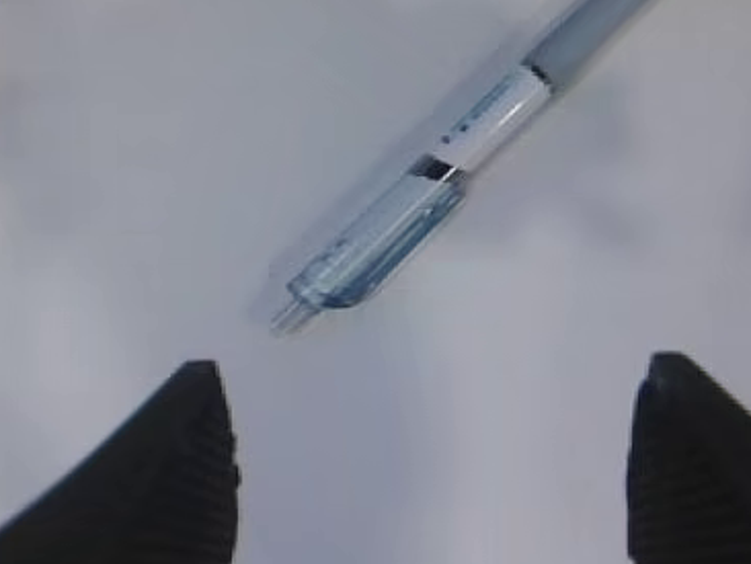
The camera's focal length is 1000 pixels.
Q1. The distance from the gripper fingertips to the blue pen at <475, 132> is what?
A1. Approximately 13.6 centimeters

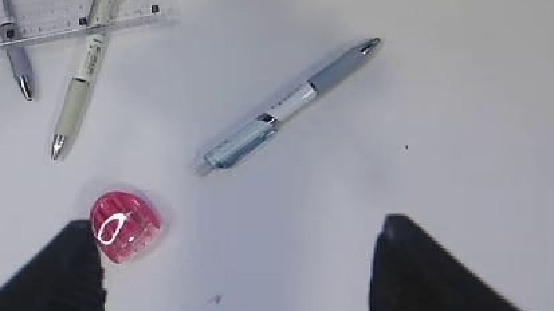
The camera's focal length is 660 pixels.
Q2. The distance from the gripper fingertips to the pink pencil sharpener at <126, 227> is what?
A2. Approximately 29.7 centimeters

